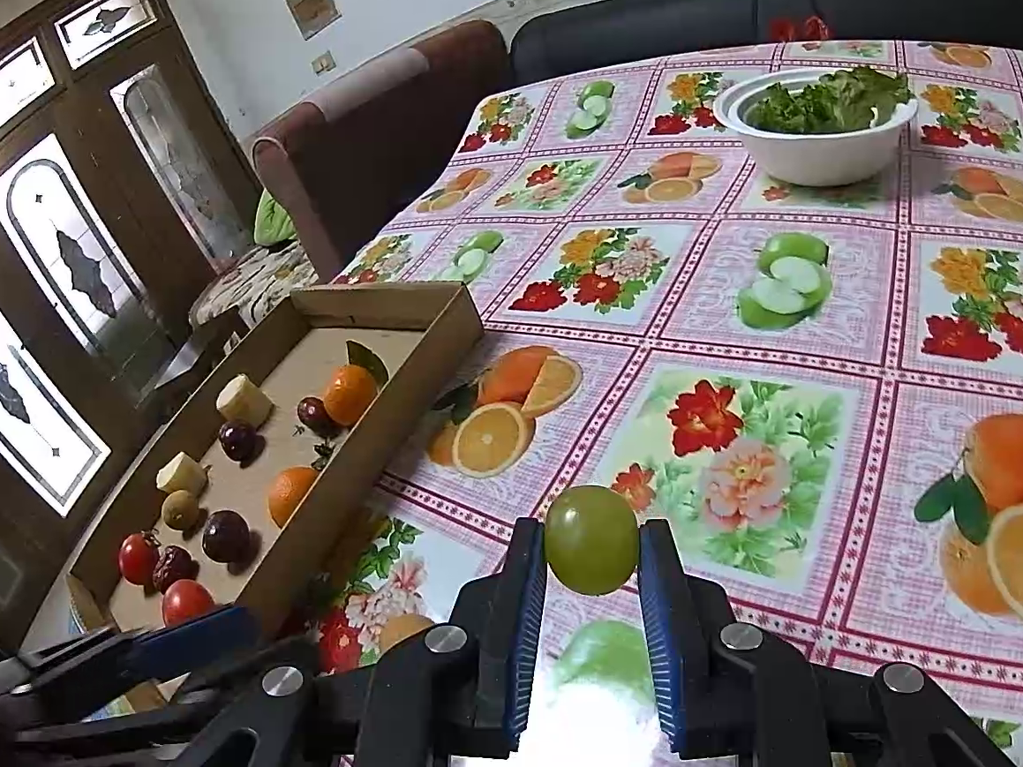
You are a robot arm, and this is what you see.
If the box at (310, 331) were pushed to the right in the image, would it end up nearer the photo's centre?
yes
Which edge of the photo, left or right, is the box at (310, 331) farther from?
right
